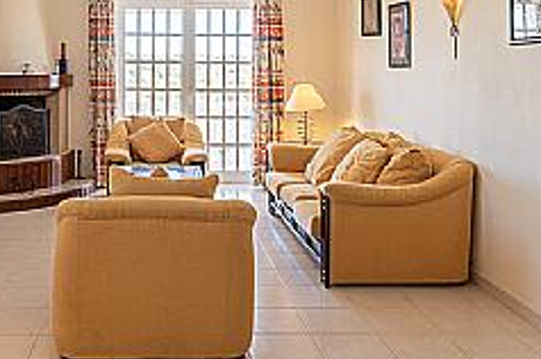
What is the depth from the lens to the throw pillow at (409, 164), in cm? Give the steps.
Edge pixels: (376, 178), (435, 170)
True size parallel to the image plane ≈ 38.7 cm
Size in pixels = √((435 - 376)² + (178 - 170)²) = 60 px
Focal length ≈ 920 px
Depth = focal length × true size / size in pixels = 920 × 38.7 / 60 = 593.4 cm
